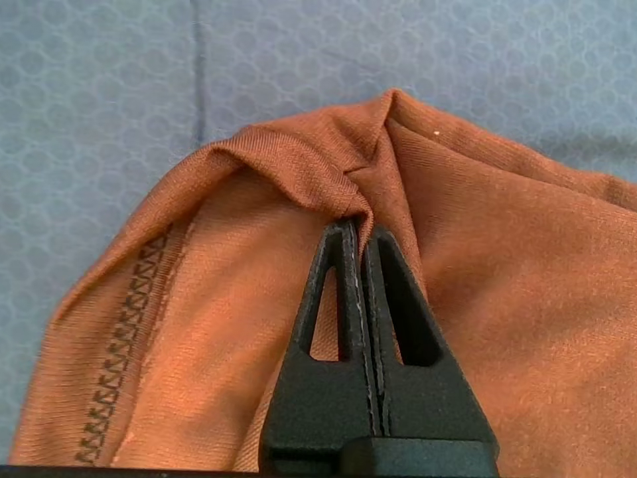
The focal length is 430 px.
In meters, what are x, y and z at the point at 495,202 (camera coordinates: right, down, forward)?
(0.048, -0.010, 0.117)

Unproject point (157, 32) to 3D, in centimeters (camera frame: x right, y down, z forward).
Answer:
(-5.0, -6.4, 13.3)

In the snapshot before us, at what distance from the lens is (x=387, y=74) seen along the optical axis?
138 mm

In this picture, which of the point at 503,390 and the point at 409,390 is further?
the point at 503,390

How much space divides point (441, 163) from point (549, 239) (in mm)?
35

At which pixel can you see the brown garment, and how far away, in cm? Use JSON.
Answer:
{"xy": [555, 278], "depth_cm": 11.4}

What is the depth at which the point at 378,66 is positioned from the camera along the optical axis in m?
0.138

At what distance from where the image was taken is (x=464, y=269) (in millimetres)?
119

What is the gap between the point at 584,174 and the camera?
0.428 ft

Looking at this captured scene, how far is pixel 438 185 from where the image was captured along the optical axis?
0.395ft

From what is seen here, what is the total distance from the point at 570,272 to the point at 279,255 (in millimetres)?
79

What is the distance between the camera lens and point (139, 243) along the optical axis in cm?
11.9

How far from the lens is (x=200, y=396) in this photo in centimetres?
12.0

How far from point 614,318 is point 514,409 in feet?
0.115

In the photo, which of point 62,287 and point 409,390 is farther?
point 62,287

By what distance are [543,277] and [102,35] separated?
145 millimetres

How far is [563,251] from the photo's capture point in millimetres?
113
